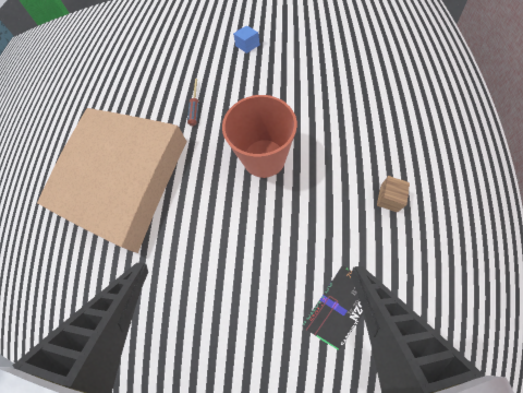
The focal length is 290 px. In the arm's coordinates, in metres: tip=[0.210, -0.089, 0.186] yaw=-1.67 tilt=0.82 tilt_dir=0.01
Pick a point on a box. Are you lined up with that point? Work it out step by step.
Box: pixel (113, 175)
Going straight down, the gripper lands at: (271, 289)
Offset right in the picture ~ -0.201 m
Offset up in the picture ~ 0.133 m
Picture right, in the arm's axes = (cos(yaw), sin(yaw)) = (cos(-1.67), sin(-1.67)) = (-0.099, -0.995)
Picture up, in the arm's axes = (-sin(yaw), cos(yaw)) = (0.995, -0.099)
Move = offset right * picture right + offset up * picture up = -0.201 * (-0.099, -0.995) + 0.133 * (0.995, -0.099) = (0.152, 0.187) m
Target = tip + move = (0.210, -0.089) + (0.152, 0.187) = (0.362, 0.098) m
Distance to move = sqrt(0.152**2 + 0.187**2) = 0.241 m
Lined up (within 0.02 m)? 0.241 >= 0.02, so no
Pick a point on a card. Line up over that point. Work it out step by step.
Card: pixel (336, 311)
Going straight down, the gripper lands at: (271, 289)
Offset right in the picture ~ 0.075 m
Offset up in the picture ~ -0.028 m
Picture right, in the arm's axes = (cos(yaw), sin(yaw)) = (cos(-1.67), sin(-1.67)) = (-0.099, -0.995)
Picture up, in the arm's axes = (-sin(yaw), cos(yaw)) = (0.995, -0.099)
Move = offset right * picture right + offset up * picture up = 0.075 * (-0.099, -0.995) + (-0.028) * (0.995, -0.099) = (-0.035, -0.072) m
Target = tip + move = (0.210, -0.089) + (-0.035, -0.072) = (0.175, -0.161) m
Distance to move = sqrt((-0.035)**2 + (-0.072)**2) = 0.080 m
Lined up before moving (within 0.02 m)? 0.080 >= 0.02, so no
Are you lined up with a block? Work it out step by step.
Block: pixel (393, 194)
Going straight down, the gripper lands at: (271, 289)
Offset right in the picture ~ 0.148 m
Offset up in the picture ~ 0.101 m
Picture right, in the arm's axes = (cos(yaw), sin(yaw)) = (cos(-1.67), sin(-1.67)) = (-0.099, -0.995)
Picture up, in the arm's axes = (-sin(yaw), cos(yaw)) = (0.995, -0.099)
Move = offset right * picture right + offset up * picture up = 0.148 * (-0.099, -0.995) + 0.101 * (0.995, -0.099) = (0.086, -0.157) m
Target = tip + move = (0.210, -0.089) + (0.086, -0.157) = (0.296, -0.246) m
Distance to move = sqrt(0.086**2 + (-0.157)**2) = 0.179 m
Lined up (within 0.02 m)? 0.179 >= 0.02, so no
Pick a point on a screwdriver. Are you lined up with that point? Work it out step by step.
Screwdriver: pixel (193, 108)
Going straight down, the gripper lands at: (271, 289)
Offset right in the picture ~ -0.110 m
Offset up in the picture ~ 0.248 m
Picture right, in the arm's axes = (cos(yaw), sin(yaw)) = (cos(-1.67), sin(-1.67)) = (-0.099, -0.995)
Picture up, in the arm's axes = (-sin(yaw), cos(yaw)) = (0.995, -0.099)
Move = offset right * picture right + offset up * picture up = -0.110 * (-0.099, -0.995) + 0.248 * (0.995, -0.099) = (0.258, 0.085) m
Target = tip + move = (0.210, -0.089) + (0.258, 0.085) = (0.468, -0.004) m
Distance to move = sqrt(0.258**2 + 0.085**2) = 0.272 m
Lined up (within 0.02 m)? 0.272 >= 0.02, so no
